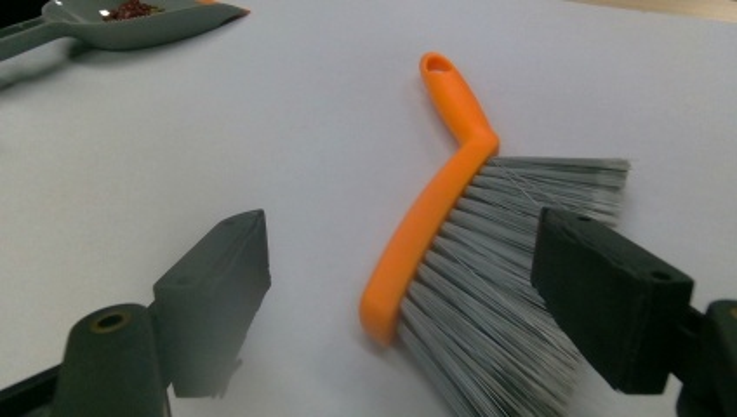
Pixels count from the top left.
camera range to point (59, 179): 23.5 centimeters
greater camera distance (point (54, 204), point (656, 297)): point (54, 204)
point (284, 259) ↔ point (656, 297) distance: 14.3 centimeters
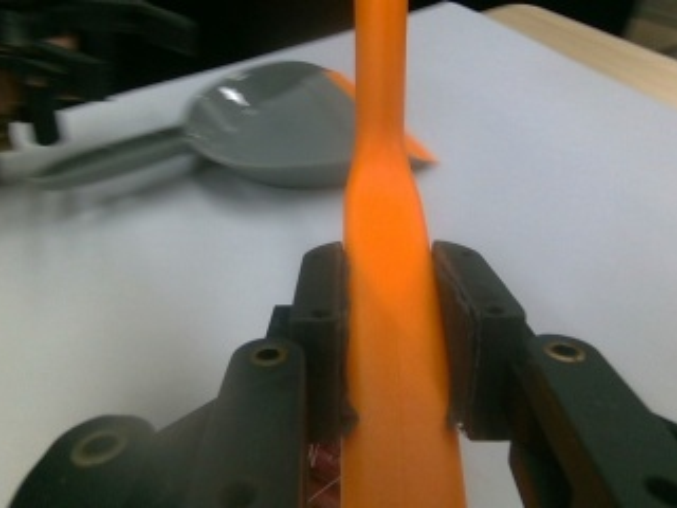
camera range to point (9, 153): 41.9 centimeters
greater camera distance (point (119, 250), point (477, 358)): point (119, 250)
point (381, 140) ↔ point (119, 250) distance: 25.4 centimeters
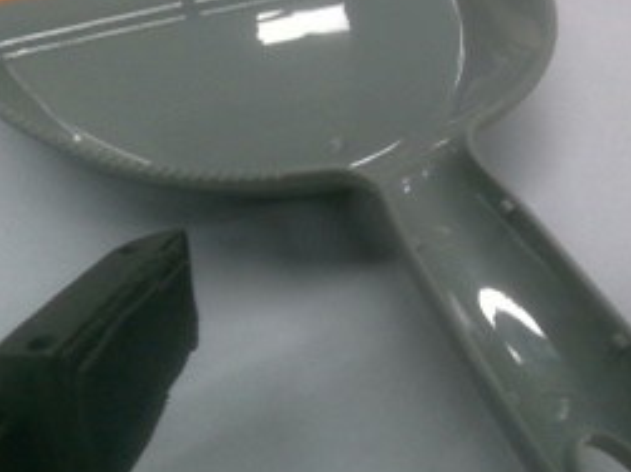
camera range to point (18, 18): 19.1 centimeters
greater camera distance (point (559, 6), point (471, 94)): point (559, 6)
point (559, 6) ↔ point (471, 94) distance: 7.1 centimeters
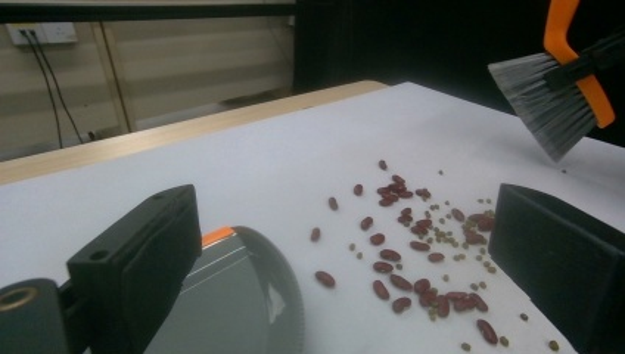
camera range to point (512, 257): 8.3 centimeters
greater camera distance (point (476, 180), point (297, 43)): point (297, 43)
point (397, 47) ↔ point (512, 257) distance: 125.9 centimeters
